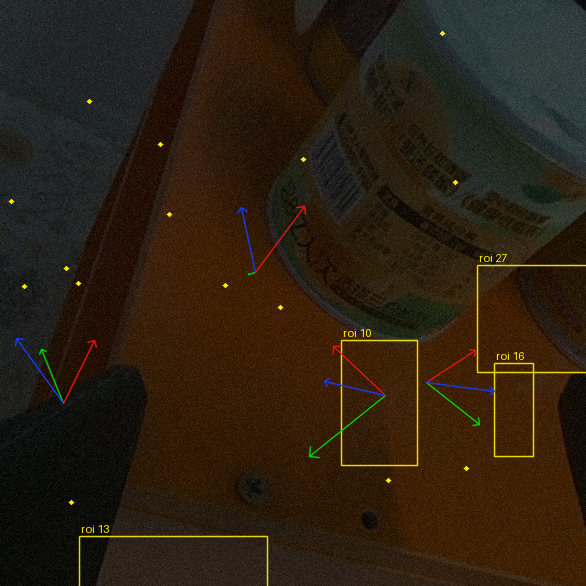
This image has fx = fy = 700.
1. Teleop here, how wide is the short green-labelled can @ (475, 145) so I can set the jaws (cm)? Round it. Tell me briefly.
Close to 7 cm.
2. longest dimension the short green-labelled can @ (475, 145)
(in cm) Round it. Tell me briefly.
11 cm.
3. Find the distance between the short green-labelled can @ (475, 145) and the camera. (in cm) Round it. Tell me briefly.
About 16 cm from the camera.
